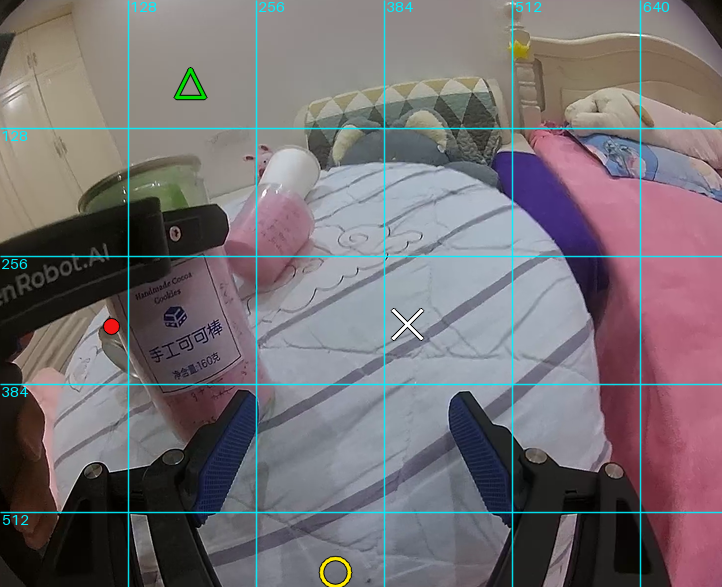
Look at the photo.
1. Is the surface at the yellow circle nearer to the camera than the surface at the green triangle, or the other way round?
surface at the yellow circle
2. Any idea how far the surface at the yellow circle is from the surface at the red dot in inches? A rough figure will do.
8
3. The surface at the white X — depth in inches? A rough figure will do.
7
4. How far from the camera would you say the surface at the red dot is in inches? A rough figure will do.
6
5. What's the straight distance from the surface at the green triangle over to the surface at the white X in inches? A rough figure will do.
63
